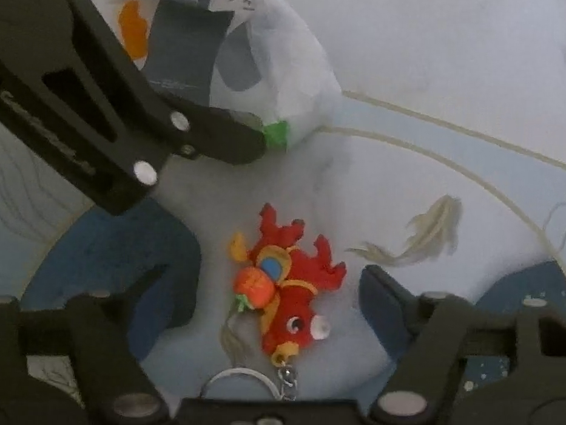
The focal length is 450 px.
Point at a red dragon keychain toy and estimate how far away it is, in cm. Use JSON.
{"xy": [281, 279], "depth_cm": 15.5}
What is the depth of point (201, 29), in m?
0.178
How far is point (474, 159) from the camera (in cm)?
19.5
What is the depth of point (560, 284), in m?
0.158
